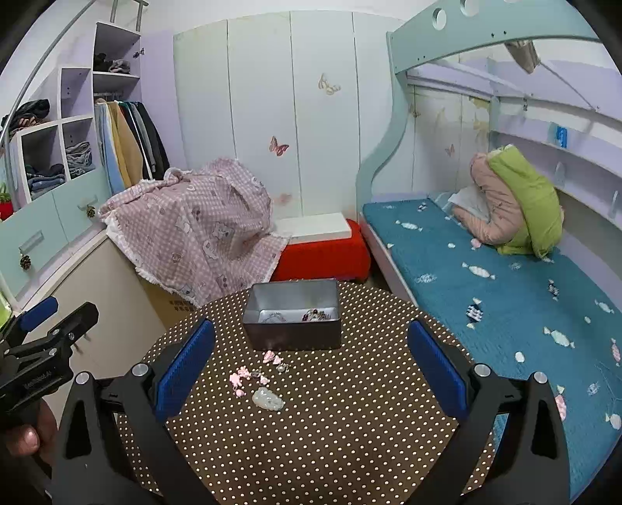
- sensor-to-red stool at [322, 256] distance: 1.4 metres
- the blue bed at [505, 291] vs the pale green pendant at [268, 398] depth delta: 0.5 metres
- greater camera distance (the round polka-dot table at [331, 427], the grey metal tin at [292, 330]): The grey metal tin
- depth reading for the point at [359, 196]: 1.6 metres
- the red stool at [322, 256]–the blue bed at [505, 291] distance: 1.0 metres
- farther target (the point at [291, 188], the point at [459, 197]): The point at [291, 188]
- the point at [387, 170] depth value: 1.5 metres
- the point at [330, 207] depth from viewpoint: 1.6 metres
